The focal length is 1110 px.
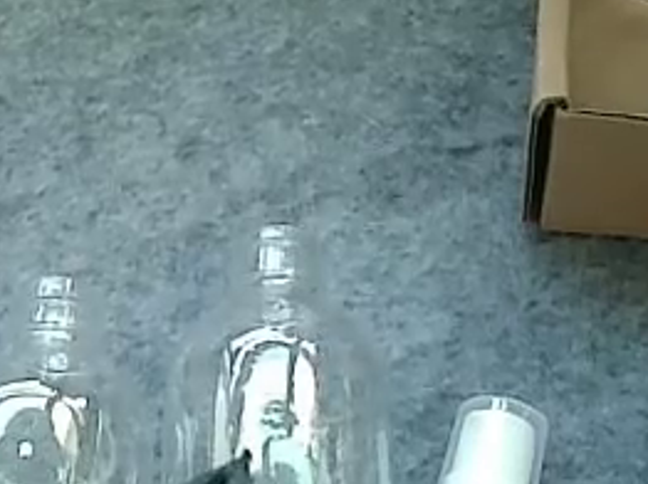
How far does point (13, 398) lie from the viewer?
19.8 cm

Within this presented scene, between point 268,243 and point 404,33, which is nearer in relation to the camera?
point 268,243

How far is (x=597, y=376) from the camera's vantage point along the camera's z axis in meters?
0.223

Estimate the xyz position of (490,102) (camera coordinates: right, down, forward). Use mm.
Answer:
(38, -32, 263)

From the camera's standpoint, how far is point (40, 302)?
0.803ft

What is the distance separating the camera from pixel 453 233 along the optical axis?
0.244m

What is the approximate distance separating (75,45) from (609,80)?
0.131 metres

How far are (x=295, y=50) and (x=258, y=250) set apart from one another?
5.8 centimetres

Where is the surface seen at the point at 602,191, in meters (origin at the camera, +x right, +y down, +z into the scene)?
(0.055, -0.010, 0.225)

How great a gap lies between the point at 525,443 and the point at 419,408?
2.7 centimetres

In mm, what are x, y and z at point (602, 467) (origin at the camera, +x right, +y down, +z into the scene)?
(53, 43, 212)

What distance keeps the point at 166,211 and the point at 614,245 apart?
0.324 ft

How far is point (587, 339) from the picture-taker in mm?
227

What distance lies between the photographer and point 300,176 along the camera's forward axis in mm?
257

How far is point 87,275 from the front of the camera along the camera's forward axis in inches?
9.74

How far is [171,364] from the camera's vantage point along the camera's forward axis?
233mm

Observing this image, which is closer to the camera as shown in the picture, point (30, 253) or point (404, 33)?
point (30, 253)

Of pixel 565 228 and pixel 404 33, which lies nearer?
pixel 565 228

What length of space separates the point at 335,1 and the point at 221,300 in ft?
0.292

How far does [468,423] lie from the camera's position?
0.673ft

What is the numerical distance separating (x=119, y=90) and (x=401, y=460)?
120 mm
